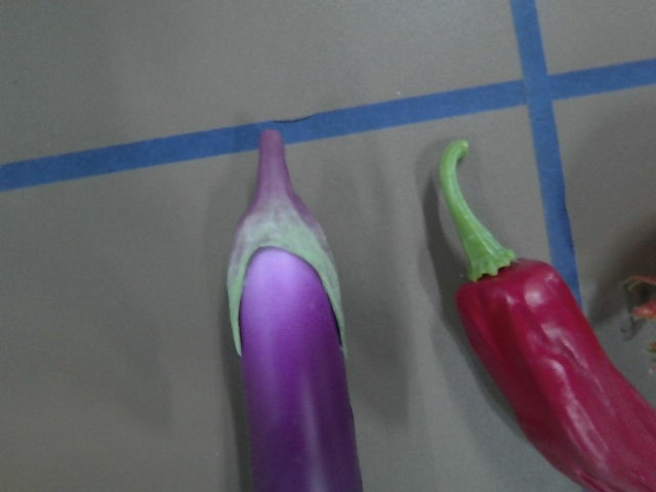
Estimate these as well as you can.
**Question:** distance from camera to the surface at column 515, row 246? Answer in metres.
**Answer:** about 0.188 metres

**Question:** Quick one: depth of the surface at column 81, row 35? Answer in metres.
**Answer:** about 0.179 metres

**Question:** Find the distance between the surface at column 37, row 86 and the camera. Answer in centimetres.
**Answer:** about 18.0 centimetres

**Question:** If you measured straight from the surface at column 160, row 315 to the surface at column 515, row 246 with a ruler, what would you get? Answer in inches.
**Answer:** about 5.6 inches

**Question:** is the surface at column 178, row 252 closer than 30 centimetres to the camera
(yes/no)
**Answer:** yes

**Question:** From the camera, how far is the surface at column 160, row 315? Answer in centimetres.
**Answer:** about 18.5 centimetres

